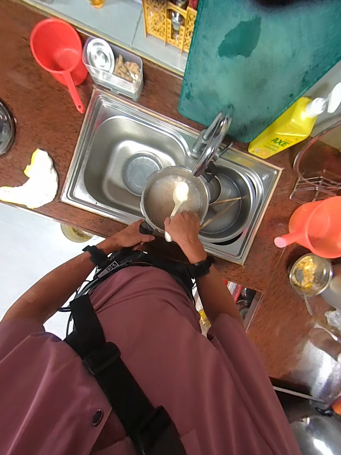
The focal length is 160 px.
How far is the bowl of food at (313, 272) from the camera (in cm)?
65.3
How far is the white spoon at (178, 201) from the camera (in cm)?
55.5
